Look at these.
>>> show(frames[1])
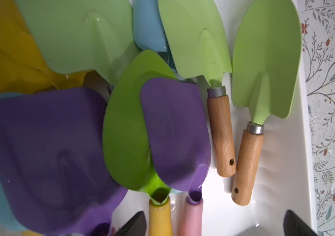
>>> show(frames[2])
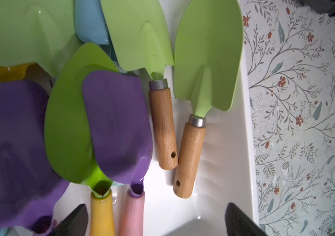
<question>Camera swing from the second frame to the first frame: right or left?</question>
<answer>left</answer>
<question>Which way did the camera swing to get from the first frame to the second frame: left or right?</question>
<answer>right</answer>
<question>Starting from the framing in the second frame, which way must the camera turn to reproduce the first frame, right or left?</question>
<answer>left</answer>
